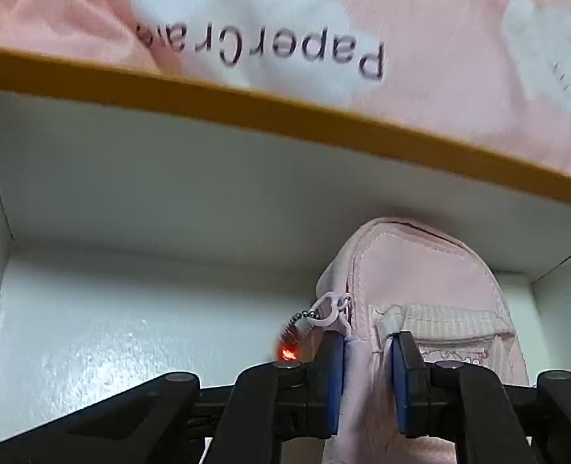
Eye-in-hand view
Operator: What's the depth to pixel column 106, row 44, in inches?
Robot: Along the camera's viewing axis, pixel column 106, row 44 is 11.0in out.
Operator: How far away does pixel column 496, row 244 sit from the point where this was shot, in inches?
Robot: The distance between the lens and pixel column 496, row 244 is 9.1in.
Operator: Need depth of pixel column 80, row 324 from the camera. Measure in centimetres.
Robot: The distance from the camera to pixel column 80, row 324 is 20.4cm.
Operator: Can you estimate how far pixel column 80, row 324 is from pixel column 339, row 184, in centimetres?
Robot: As the crow flies, pixel column 339, row 184 to pixel column 80, row 324 is 12.8cm.
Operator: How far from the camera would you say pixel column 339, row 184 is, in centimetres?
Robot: Measured from the camera, pixel column 339, row 184 is 18.6cm away.
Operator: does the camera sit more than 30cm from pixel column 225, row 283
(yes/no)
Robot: No.
